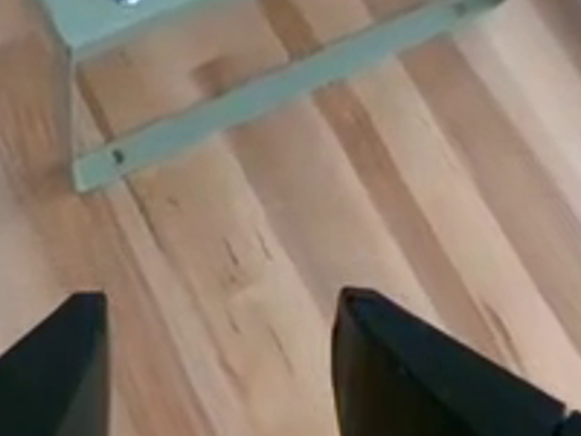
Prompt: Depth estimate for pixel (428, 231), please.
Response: About 41.0 centimeters

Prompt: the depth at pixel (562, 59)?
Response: About 44.8 centimeters

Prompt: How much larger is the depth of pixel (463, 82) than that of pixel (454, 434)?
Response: About 35.7 centimeters

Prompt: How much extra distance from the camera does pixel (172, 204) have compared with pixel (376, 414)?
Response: About 29.7 centimeters

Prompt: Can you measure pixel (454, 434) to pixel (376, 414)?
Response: About 1.6 centimeters

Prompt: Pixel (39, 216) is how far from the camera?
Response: About 37.6 centimeters

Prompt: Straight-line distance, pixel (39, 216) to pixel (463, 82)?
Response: About 19.7 centimeters

